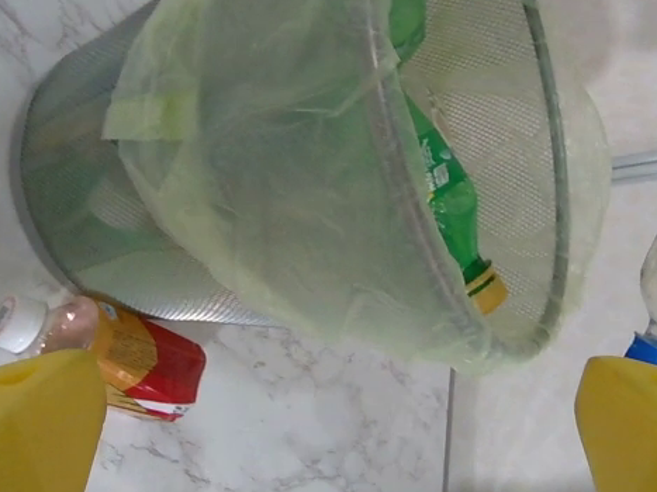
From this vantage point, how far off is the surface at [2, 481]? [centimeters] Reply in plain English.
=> The estimated depth of the surface at [2, 481] from the camera is 7.1 cm.
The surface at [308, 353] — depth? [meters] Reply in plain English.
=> The camera is separated from the surface at [308, 353] by 0.577 m.
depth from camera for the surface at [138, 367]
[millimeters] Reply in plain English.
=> The range from the camera to the surface at [138, 367] is 346 mm.
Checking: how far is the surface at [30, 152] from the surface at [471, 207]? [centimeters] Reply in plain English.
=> The straight-line distance between the surface at [30, 152] and the surface at [471, 207] is 26.0 cm.
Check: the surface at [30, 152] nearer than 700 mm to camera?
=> yes
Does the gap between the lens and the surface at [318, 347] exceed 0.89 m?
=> no
